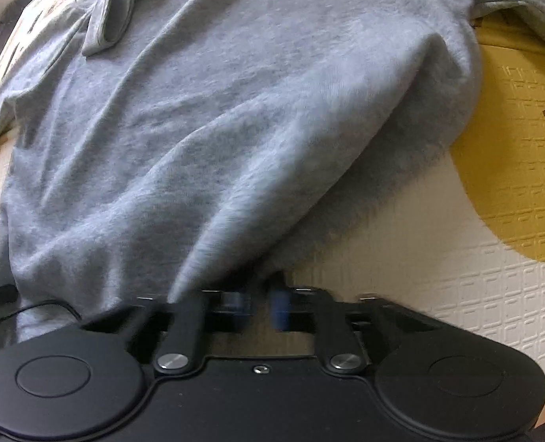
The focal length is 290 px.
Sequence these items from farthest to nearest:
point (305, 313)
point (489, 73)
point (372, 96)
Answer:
point (489, 73)
point (372, 96)
point (305, 313)

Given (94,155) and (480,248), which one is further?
(94,155)

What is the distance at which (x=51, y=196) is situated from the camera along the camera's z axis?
22.6cm

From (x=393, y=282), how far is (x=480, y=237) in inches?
2.51

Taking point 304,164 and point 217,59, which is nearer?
point 304,164

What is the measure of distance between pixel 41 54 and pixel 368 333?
539 mm

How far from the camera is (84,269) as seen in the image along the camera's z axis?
15.8 cm

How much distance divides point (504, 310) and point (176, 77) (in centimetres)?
29.3

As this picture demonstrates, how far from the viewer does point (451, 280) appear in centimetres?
14.7

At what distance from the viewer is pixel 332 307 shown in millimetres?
87

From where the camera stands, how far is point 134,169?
0.207m

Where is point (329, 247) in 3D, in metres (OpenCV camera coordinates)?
(0.032, 0.015, 0.164)

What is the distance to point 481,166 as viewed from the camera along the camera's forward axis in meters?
0.154

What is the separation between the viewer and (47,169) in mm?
240

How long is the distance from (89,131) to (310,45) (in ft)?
0.670

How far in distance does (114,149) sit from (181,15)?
0.141m

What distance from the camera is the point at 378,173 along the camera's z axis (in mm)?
159

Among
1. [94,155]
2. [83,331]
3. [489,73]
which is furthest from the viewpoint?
[94,155]

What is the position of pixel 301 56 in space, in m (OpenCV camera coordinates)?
(0.022, -0.118, 0.187)

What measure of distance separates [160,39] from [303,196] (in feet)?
0.694

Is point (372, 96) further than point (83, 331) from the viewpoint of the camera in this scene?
Yes

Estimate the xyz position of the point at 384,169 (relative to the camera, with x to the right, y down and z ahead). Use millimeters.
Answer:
(64, -29, 158)

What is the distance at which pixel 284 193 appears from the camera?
0.135 metres
